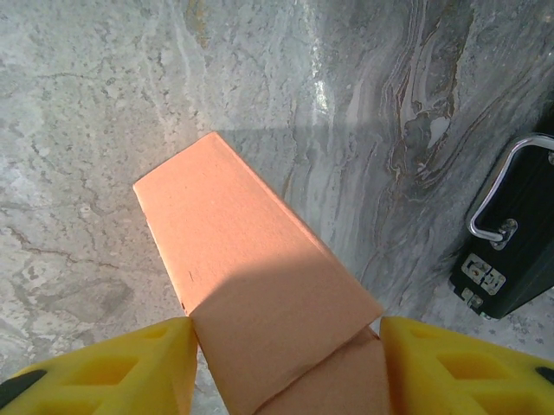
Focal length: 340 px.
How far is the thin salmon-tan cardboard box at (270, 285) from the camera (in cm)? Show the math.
Actual size ≈ 4.2 cm
Edges: (193, 319), (335, 257)
Size in the image = sqrt((335 - 193)^2 + (319 - 257)^2) = 155 px
Depth = focal length * actual size / size in the image = 340 * 4.2 / 155 = 9.2 cm
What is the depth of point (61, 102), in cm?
10.8
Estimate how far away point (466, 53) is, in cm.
18.9
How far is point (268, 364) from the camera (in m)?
0.080
